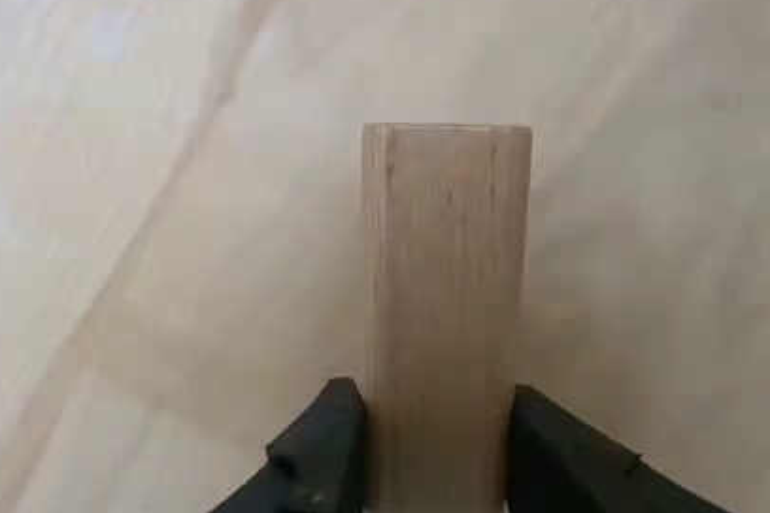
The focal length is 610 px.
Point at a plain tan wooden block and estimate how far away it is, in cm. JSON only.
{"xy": [444, 170], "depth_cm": 9.0}
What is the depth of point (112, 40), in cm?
11.6
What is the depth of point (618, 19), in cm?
11.7
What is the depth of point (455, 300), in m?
0.094
